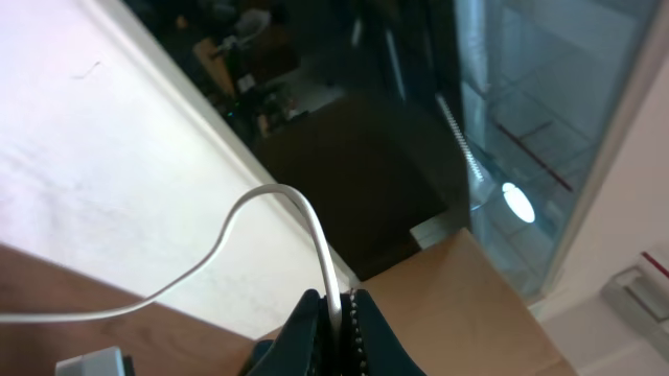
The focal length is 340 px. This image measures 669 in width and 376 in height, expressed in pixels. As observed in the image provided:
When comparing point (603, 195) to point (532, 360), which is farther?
point (603, 195)

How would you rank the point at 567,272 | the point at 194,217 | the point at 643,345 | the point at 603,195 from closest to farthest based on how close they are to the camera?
the point at 194,217, the point at 603,195, the point at 567,272, the point at 643,345

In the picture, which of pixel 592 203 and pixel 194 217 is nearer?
pixel 194 217

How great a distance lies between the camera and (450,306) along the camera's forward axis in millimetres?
935

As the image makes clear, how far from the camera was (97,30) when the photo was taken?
0.374 m

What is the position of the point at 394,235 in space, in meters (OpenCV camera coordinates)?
(0.179, 0.146, 1.062)

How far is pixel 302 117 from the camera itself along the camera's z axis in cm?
81.6

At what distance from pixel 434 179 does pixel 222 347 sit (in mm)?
782

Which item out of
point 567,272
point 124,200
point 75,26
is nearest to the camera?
point 75,26

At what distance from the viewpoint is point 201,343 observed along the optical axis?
33.20 inches

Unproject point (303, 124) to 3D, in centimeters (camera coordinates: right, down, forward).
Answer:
(-8.1, -15.4, 81.9)

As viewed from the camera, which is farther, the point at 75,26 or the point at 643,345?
the point at 643,345

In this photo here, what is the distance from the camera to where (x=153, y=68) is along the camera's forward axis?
42.0cm

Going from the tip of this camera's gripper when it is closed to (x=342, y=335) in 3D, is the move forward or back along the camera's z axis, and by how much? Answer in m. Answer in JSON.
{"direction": "back", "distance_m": 0.017}

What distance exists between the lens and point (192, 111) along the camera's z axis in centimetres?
48.0

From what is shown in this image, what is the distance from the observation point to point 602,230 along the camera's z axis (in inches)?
63.83

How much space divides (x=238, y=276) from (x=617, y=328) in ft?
9.789

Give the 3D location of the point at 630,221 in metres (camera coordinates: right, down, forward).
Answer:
(1.440, 0.163, 1.647)

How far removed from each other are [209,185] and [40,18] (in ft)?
1.000

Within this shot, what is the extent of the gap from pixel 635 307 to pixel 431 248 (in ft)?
8.015

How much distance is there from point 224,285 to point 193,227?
9.45 inches

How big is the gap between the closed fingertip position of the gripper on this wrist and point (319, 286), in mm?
945

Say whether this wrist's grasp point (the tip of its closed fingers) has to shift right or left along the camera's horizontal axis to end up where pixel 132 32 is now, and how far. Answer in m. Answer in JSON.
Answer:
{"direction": "left", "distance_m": 0.239}

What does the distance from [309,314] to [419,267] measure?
3.300ft

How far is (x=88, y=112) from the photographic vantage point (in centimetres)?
42.9

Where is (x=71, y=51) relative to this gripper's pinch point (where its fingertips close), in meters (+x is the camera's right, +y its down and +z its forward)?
(-0.298, -0.188, 0.283)

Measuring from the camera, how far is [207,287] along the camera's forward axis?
2.620ft
